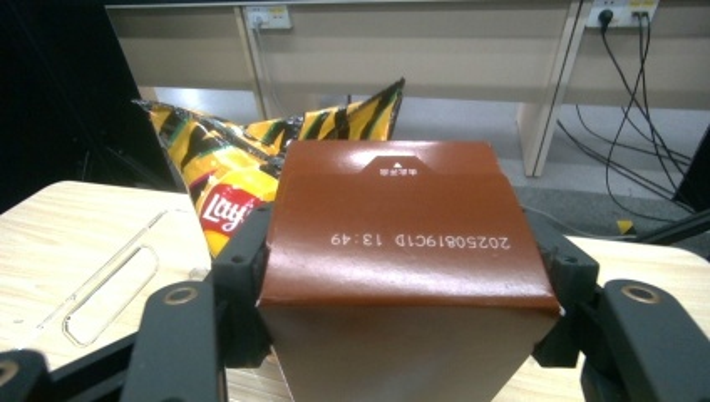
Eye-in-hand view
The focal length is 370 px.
Q1. Depth check: which is nearer the camera, the spot at (293, 243) or the spot at (707, 186)?
[a] the spot at (707, 186) [b] the spot at (293, 243)
A1. b

Q2. Give me the depth of the carton at (402, 243).
[a] 12.2 centimeters [b] 7.3 centimeters
A2. b

Q3. Estimate the camera's range to the spot at (302, 42).
[a] 312.1 centimeters [b] 142.5 centimeters
A3. b

Q4. Compute the depth difference, the spot at (37, 345) minus the spot at (121, 345).
[a] 24.5 centimeters [b] 64.2 centimeters [c] 39.6 centimeters
A4. a

Q5. In terms of depth, which comes first from the camera: the spot at (277, 22) or the spot at (365, 270)?
[a] the spot at (365, 270) [b] the spot at (277, 22)
A5. a

Q6. The carton at (402, 243) and the spot at (293, 243): distance?
[a] 7.0 centimeters [b] 2.2 centimeters [c] 3.9 centimeters
A6. b

